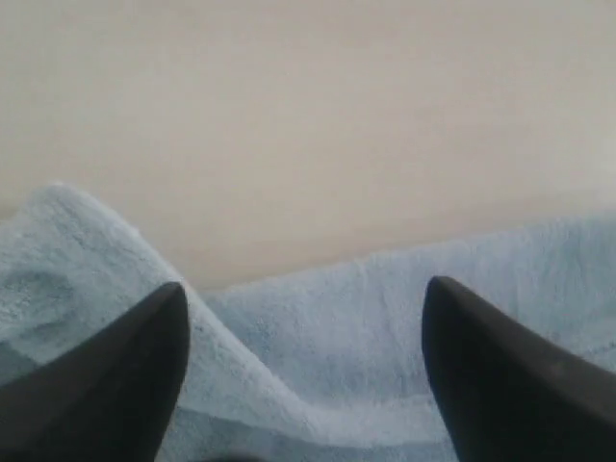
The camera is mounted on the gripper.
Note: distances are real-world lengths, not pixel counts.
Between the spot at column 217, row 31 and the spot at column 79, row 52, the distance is 7.9 cm.
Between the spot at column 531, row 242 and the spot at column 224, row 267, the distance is 19.5 cm.
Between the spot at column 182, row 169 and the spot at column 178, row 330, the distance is 15.9 cm.
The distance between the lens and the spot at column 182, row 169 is 25.4 cm.
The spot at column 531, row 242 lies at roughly 30.4 cm from the camera.
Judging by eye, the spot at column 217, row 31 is 29.0 cm from the camera.
